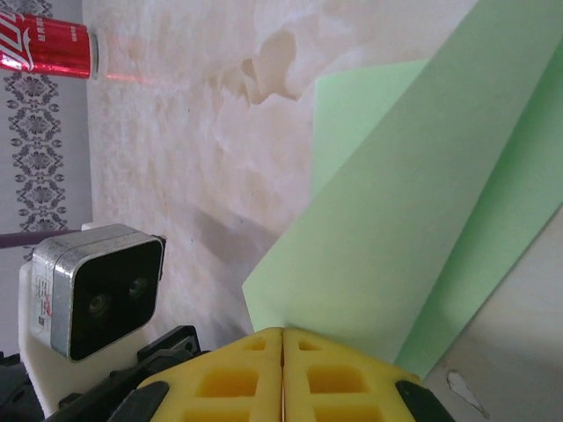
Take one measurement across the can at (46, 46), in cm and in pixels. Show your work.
Physical size ≈ 6.4 cm
Edge pixels: (44, 73), (50, 18)
Apparent size = √((50 − 44)² + (73 − 18)²) = 55 px
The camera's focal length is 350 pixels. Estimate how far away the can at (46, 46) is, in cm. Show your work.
Distance from the camera = focal length × physical size ÷ apparent size = 350 × 6.4 ÷ 55 = 40.7 cm
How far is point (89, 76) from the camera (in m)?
0.456
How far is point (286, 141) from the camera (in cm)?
13.8
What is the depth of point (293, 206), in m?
0.138
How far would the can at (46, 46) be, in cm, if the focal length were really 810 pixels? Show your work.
Distance from the camera = focal length × physical size ÷ apparent size = 810 × 6.4 ÷ 55 = 94.3 cm
